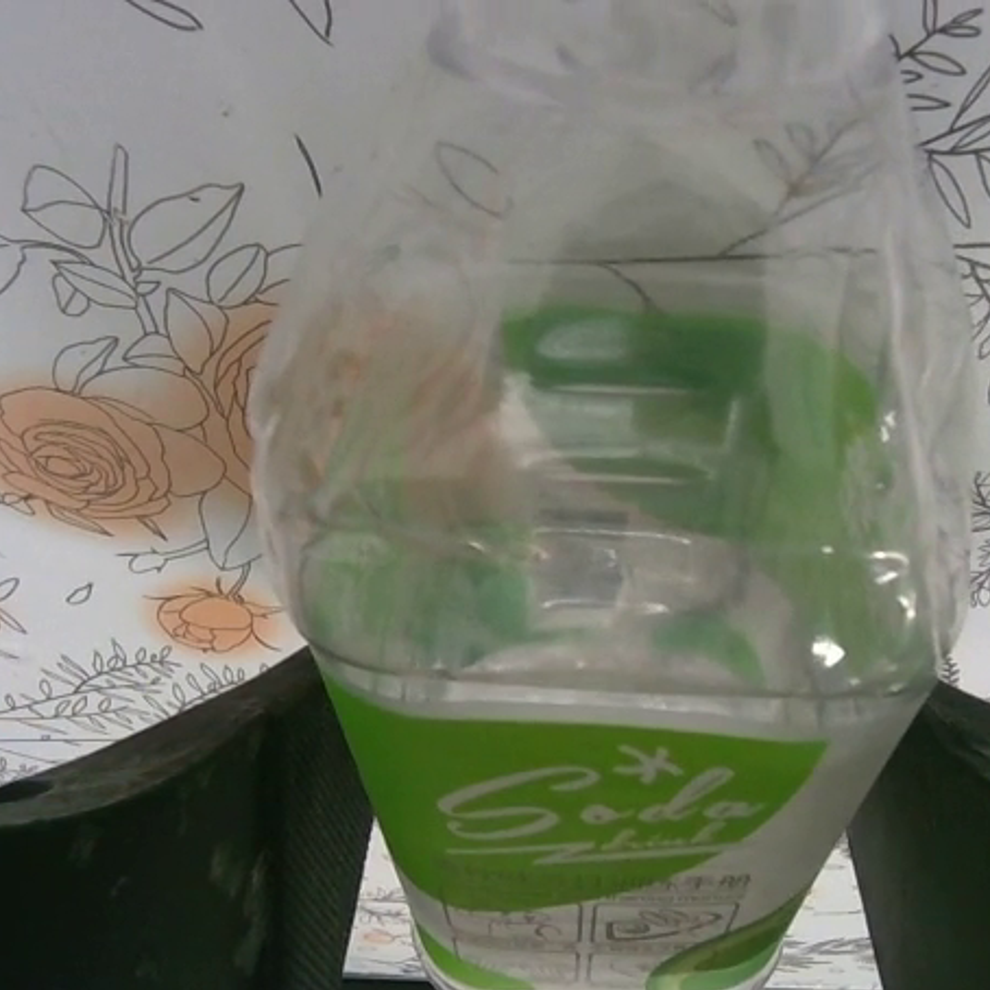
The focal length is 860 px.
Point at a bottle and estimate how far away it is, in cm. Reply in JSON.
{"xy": [687, 528], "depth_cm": 6.8}
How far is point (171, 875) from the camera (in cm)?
7.5
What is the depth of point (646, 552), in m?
0.067
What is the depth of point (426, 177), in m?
0.094
